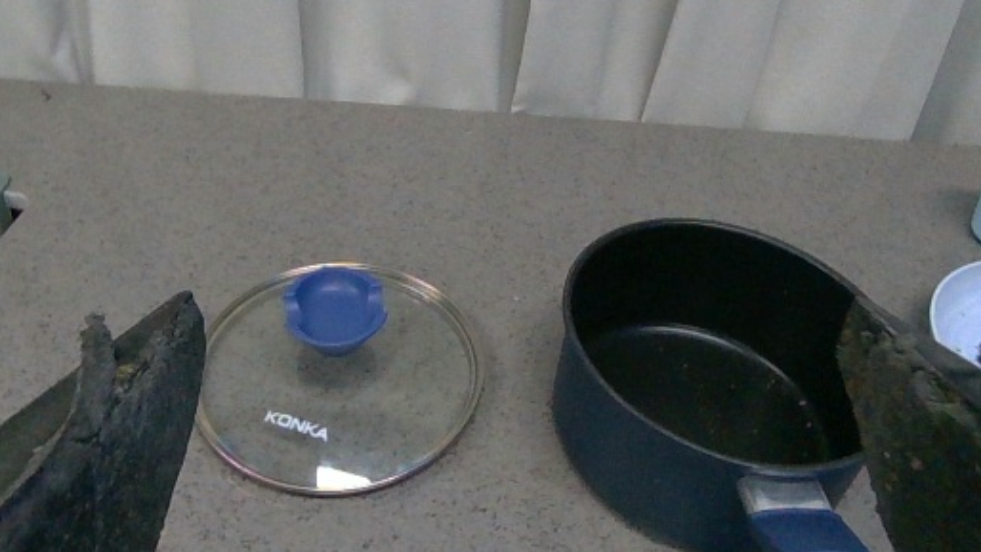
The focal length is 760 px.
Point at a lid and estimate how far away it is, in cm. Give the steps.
Position in the image: (342, 369)
Opposite edges: (338, 264), (338, 493)
Apparent size = 493 - 264 = 229 px
Physical size: about 12.3 cm
Distance = focal length * physical size / apparent size = 760 * 12.3 / 229 = 40.8 cm
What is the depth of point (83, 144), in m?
0.636
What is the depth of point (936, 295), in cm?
49.3
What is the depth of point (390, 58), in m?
0.699
